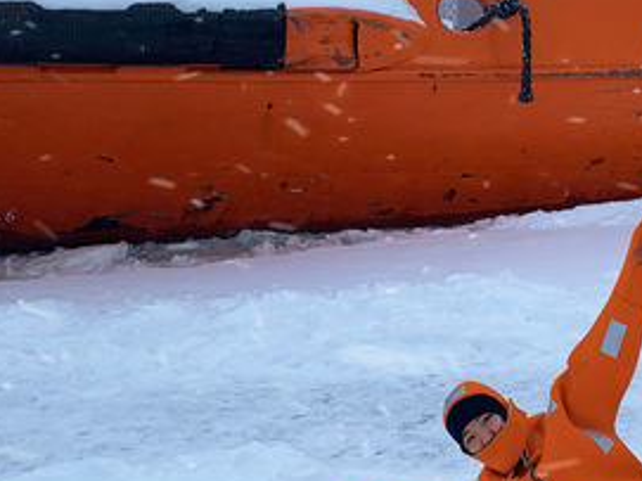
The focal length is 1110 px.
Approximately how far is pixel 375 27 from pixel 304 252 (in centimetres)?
112

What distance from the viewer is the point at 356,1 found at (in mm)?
5152

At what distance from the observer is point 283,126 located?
519 centimetres

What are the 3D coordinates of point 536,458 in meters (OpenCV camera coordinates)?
(0.45, 0.46, 2.32)

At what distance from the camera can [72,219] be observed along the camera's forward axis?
533 centimetres

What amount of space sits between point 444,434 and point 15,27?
262 cm

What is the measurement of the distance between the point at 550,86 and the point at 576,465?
145 inches

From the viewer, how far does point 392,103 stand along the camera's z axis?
5.29m

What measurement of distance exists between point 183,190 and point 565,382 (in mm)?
3260

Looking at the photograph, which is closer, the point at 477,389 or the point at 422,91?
the point at 477,389

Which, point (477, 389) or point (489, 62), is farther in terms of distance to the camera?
point (489, 62)

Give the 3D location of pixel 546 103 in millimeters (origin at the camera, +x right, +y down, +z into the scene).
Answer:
(1151, -703, 5595)

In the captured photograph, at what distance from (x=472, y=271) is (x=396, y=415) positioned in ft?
5.24

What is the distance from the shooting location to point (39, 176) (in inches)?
202

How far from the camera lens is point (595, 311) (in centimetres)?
416

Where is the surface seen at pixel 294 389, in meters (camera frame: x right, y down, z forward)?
(-0.08, 0.47, 3.62)

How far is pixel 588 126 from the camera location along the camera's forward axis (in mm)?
5738

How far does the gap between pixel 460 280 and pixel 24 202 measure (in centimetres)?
202

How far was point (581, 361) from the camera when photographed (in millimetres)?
2269

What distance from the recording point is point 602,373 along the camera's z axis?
223 cm

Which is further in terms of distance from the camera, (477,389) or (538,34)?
(538,34)
